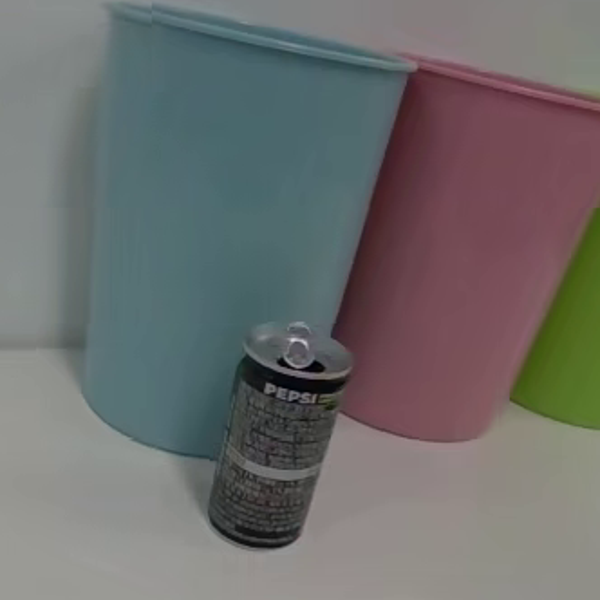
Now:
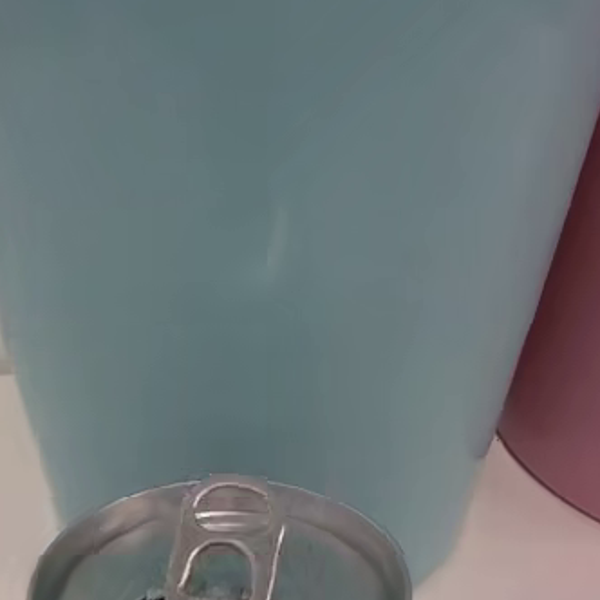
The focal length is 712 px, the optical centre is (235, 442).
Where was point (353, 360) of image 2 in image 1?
[285, 305]
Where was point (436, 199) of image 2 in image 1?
[318, 248]
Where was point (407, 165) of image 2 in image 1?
[311, 235]
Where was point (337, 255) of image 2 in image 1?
[286, 263]
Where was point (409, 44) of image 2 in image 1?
[316, 199]
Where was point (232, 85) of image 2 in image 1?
[265, 204]
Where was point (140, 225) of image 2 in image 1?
[221, 245]
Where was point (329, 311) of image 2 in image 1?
[280, 284]
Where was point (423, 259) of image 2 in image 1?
[312, 269]
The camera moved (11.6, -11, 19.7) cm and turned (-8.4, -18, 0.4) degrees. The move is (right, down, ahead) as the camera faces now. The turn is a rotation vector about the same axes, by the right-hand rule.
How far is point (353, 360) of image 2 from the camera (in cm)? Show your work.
In image 1: (285, 305)
Lens distortion: small
Corrected for the turn = (285, 305) rotated by (8.4, 18, -0.4) degrees = (529, 175)
Disparity in y = 175 − 360 = -185 px
Pixels from centre = 175 − 442 = -267 px
Depth = (focal length × move down − pixels from centre × move ahead) ÷ disparity = (712 × (-11) − (-267) × 19.7) ÷ (-185) = (-7832 − (-5259.9)) ÷ (-185) = -2572.1 ÷ (-185) = 13.9 cm
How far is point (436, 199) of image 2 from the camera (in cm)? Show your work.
In image 1: (318, 248)
Lens distortion: small
Corrected for the turn = (318, 248) rotated by (8.4, 18, -0.4) degrees = (572, 103)
Disparity in x = 572 − 436 = 136 px
Pixels from centre = 572 − 235 = 337 px
Depth = (focal length × move right − pixels from centre × move ahead) ÷ disparity = (712 × 11.6 − 337 × 19.7) ÷ 136 = (8259.2 − 6638.9) ÷ 136 = 1620.3 ÷ 136 = 11.9 cm
